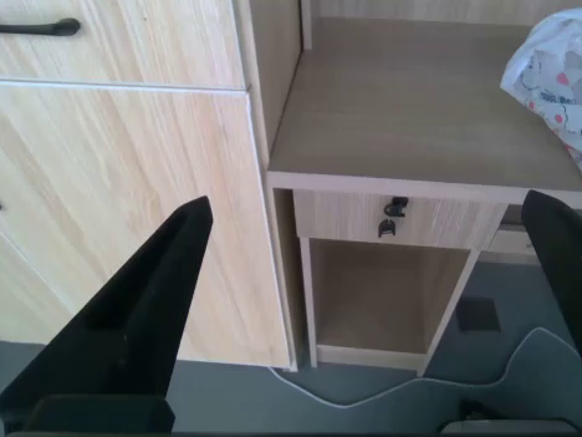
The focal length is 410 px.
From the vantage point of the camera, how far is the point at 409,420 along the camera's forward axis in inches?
35.27

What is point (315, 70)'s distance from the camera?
63.9 cm

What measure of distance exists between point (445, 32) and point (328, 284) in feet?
1.975

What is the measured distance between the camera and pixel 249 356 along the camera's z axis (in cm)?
87.8

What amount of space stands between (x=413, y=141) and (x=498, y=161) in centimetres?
10.9

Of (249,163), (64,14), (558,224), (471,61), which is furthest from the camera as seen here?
(471,61)

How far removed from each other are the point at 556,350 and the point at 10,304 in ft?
4.003

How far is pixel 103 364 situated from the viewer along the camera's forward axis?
7.8cm

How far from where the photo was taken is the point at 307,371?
0.977 meters

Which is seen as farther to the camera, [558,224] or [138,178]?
[138,178]

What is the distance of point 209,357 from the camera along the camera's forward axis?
902mm

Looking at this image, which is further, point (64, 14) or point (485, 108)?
point (485, 108)

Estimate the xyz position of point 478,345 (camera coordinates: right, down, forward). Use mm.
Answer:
(473, 321, 977)

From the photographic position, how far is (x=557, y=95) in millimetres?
555

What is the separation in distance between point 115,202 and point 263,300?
289 mm

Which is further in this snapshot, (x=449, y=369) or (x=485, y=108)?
(x=449, y=369)

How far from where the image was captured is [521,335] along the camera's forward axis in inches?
38.56

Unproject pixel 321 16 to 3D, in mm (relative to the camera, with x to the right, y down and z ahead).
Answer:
(58, -370, 748)

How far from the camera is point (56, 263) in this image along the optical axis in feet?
2.247

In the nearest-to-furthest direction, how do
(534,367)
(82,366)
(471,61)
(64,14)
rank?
(82,366), (64,14), (471,61), (534,367)

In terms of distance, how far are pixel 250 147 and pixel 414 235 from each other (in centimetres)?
26.3

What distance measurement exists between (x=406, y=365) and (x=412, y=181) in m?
0.615

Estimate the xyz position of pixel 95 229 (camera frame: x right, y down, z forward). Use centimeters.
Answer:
(-28.0, 1.7, 61.0)
